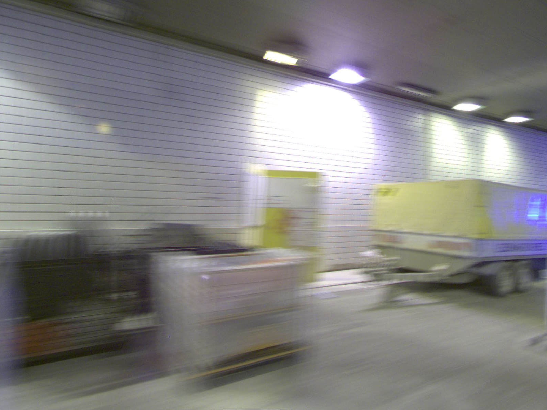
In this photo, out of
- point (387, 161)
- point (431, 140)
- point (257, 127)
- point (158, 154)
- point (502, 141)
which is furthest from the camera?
point (502, 141)

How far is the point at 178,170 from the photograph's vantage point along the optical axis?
6.10 metres

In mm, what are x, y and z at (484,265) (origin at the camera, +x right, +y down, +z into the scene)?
(3554, 986, 5873)

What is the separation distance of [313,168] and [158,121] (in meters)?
3.55

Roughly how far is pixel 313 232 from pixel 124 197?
365 cm

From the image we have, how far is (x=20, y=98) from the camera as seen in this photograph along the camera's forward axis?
4.87m

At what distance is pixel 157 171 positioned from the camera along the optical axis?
593cm

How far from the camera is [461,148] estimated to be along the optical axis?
1073 cm

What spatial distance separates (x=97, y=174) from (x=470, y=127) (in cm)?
1092

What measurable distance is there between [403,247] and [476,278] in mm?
2411

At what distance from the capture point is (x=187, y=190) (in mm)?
6219

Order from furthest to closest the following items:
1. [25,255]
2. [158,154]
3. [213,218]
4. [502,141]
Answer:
[502,141] > [213,218] > [158,154] > [25,255]

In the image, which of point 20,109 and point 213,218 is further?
point 213,218

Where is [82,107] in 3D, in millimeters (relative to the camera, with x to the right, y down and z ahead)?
(-3078, -1507, 5281)

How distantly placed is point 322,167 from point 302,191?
1360 millimetres

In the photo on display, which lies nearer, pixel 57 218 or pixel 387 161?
pixel 57 218

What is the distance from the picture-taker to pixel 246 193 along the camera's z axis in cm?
562

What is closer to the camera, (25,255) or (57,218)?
(25,255)

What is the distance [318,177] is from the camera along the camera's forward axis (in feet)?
22.6

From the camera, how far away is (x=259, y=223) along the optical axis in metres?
6.74

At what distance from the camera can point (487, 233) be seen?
5.29 metres

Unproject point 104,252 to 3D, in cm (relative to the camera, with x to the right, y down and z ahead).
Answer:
(-166, 45, 322)

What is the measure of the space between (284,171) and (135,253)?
134 inches
